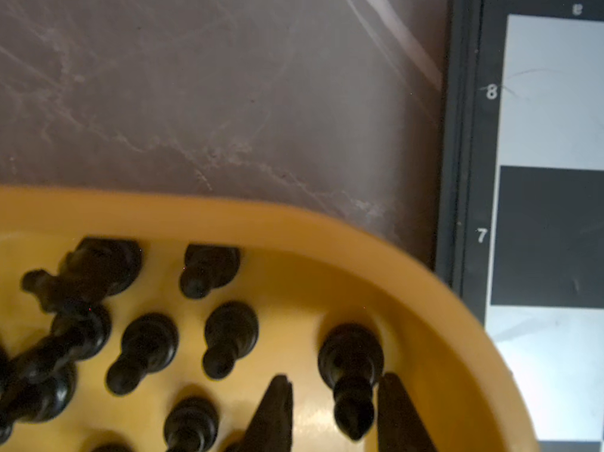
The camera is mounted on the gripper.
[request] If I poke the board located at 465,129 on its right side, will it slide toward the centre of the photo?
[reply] yes
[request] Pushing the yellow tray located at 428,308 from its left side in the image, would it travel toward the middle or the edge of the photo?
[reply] the edge
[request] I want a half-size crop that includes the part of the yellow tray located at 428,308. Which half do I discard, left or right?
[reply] left
